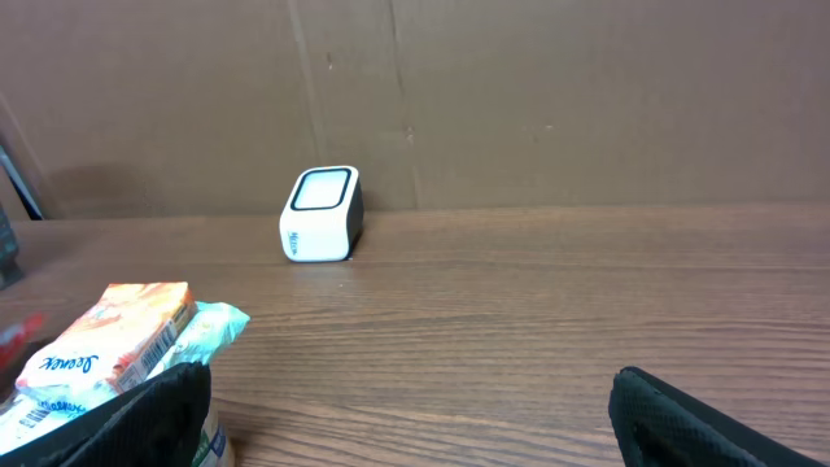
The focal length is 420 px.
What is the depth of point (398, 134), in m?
0.613
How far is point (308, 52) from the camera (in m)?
0.591
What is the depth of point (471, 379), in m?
0.333
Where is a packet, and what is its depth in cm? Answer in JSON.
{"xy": [99, 358], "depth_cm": 20.7}
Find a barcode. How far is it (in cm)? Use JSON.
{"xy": [165, 339], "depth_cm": 23.5}
